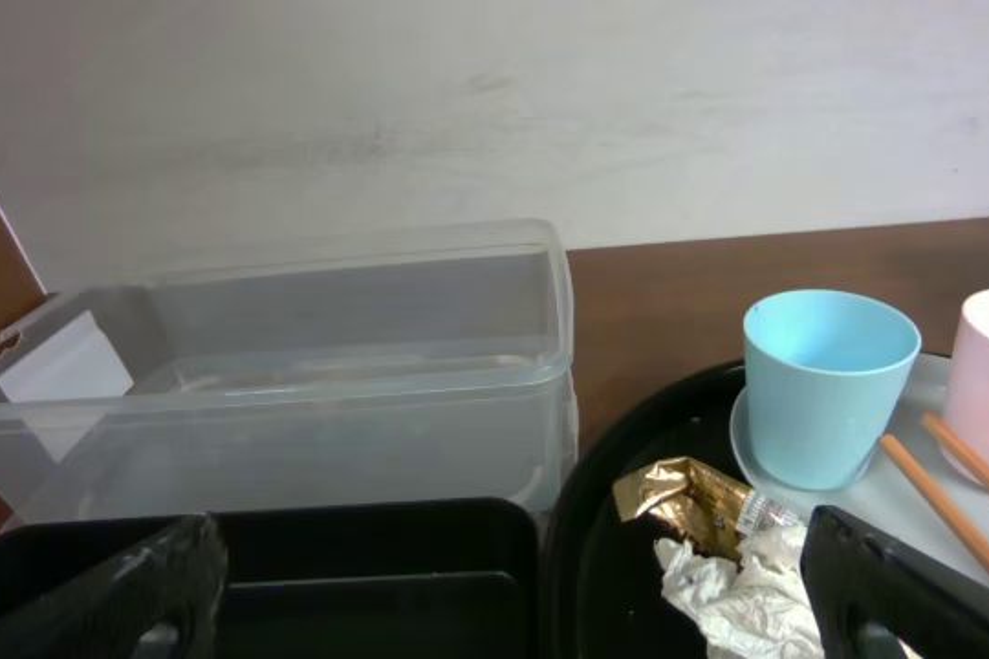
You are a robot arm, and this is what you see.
Need the left-right offset of the foil wrapper at pixel (678, 491) wrt the fingertips. In centimetres, please. 7.5 cm right
With depth held fixed, what translation aligns the gripper with the white tissue at pixel (748, 606), in centimetres? 8.1 cm right / 10.7 cm down
How far is the white tissue at pixel (748, 606) beyond where the jaws currently end, along the gripper axis, in centimetres? 7.4 cm
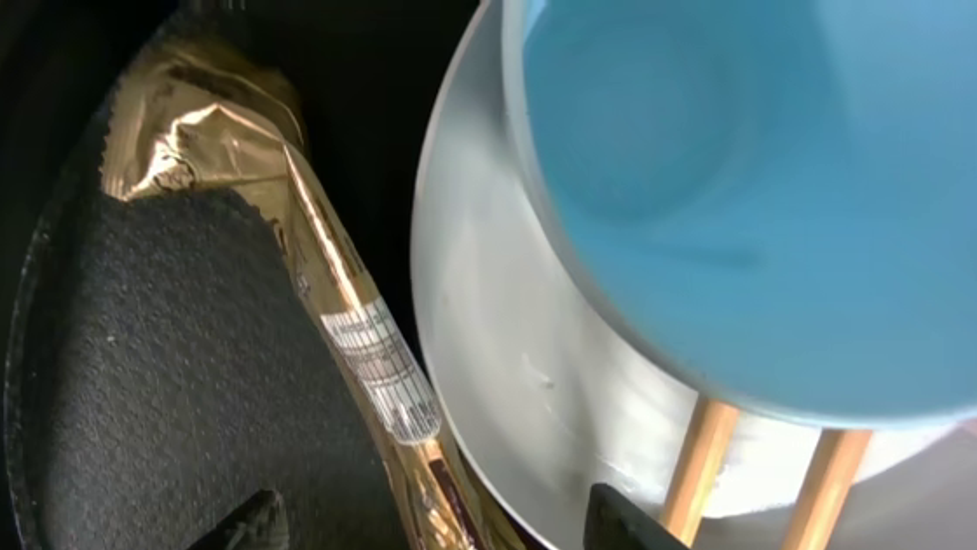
Need the left-right offset of the foil wrapper at pixel (204, 119) wrt the fingertips. In centimetres, please. 4.9 cm left
How far is the foil wrapper at pixel (204, 119) beyond where the jaws currently end, along the gripper axis, in centimetres? 5.3 cm
